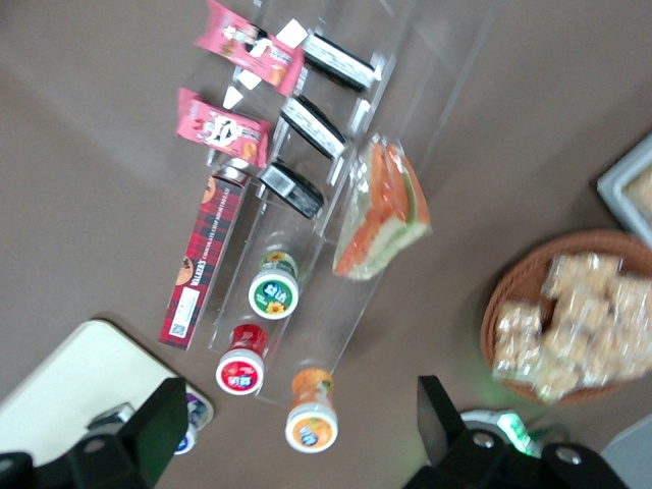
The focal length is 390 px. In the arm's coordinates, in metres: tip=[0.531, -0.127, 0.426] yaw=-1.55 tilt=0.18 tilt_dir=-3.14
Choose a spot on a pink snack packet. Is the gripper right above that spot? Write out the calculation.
Pink snack packet: at (231, 36)
Where the gripper would land: (324, 190)
Error right in the image ~ -0.098 m
Error up in the image ~ 0.191 m
Image right, in the arm's axes = (cos(yaw), sin(yaw)) = (cos(-1.55), sin(-1.55)) = (0.021, -1.000)
Image up, in the arm's axes = (-sin(yaw), cos(yaw)) = (1.000, 0.021)
Move = error right * image right + error up * image up = -0.098 * (0.021, -1.000) + 0.191 * (1.000, 0.021) = (0.189, 0.102) m
Goal = tip + move = (0.531, -0.127) + (0.189, 0.102) = (0.720, -0.025) m
Distance to move = sqrt(0.189**2 + 0.102**2) = 0.215 m
Lined up (within 0.02 m)? 0.215 >= 0.02, so no
